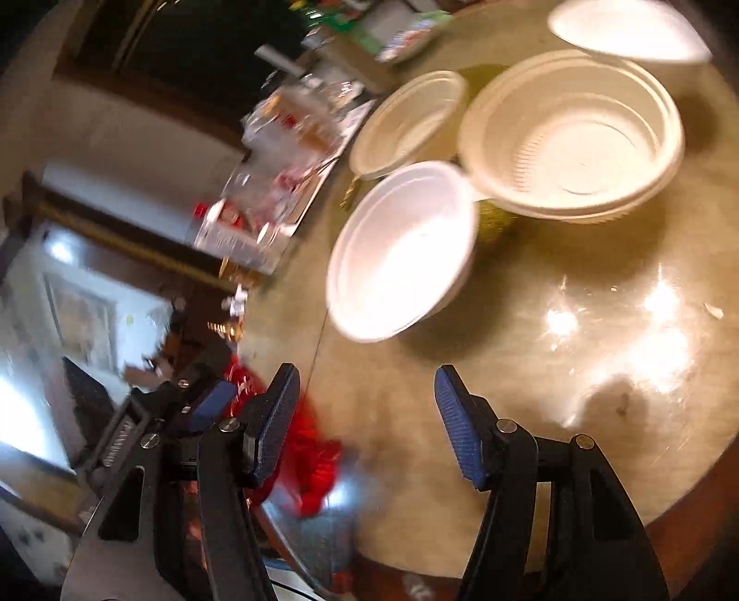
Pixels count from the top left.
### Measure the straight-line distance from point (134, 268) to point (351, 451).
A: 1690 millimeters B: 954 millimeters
A

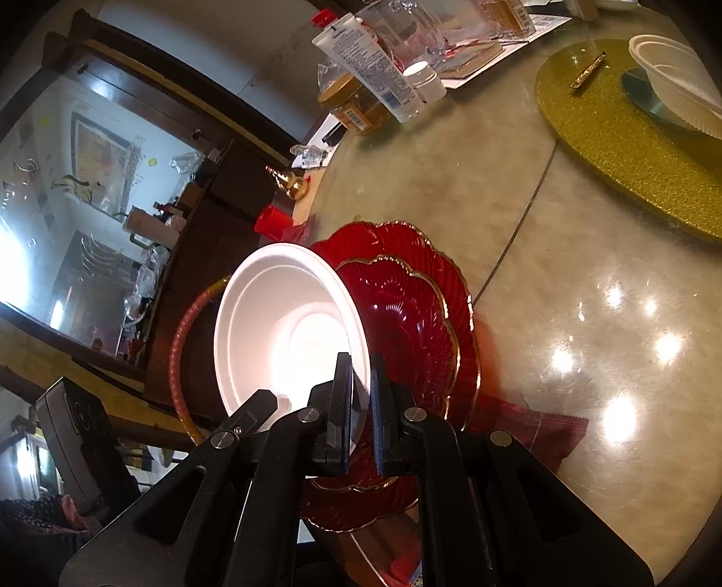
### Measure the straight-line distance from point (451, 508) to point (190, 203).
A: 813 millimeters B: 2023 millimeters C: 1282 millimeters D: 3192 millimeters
C

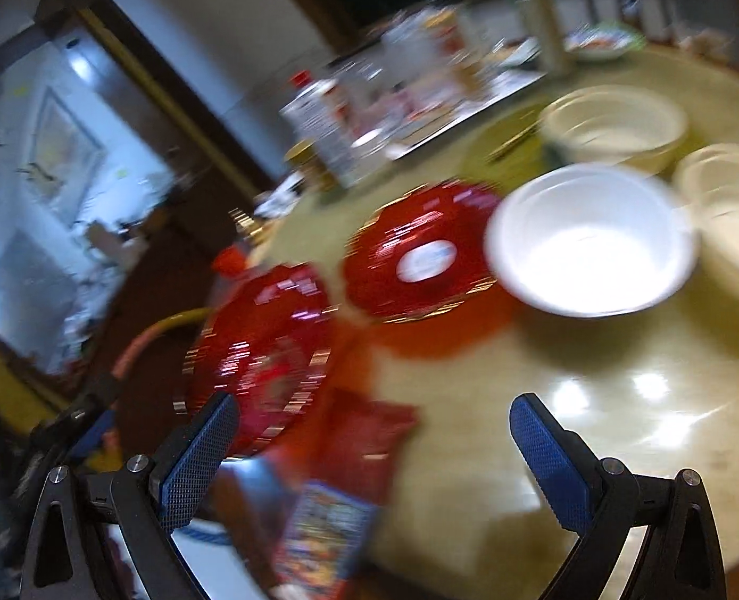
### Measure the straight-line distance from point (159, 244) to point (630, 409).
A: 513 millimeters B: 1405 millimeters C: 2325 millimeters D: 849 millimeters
B

